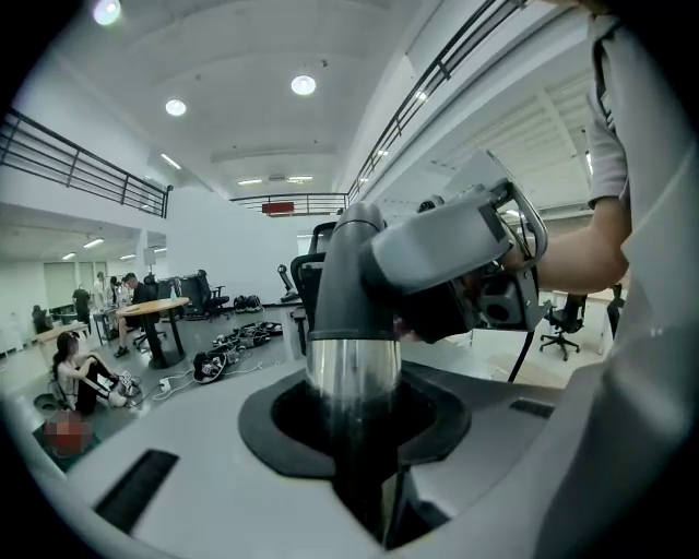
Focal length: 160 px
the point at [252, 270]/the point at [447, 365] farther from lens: point at [252, 270]
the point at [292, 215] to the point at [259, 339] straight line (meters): 5.06
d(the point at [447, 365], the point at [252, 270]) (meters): 4.45
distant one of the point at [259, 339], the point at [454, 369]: point at [259, 339]
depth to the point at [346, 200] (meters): 6.15
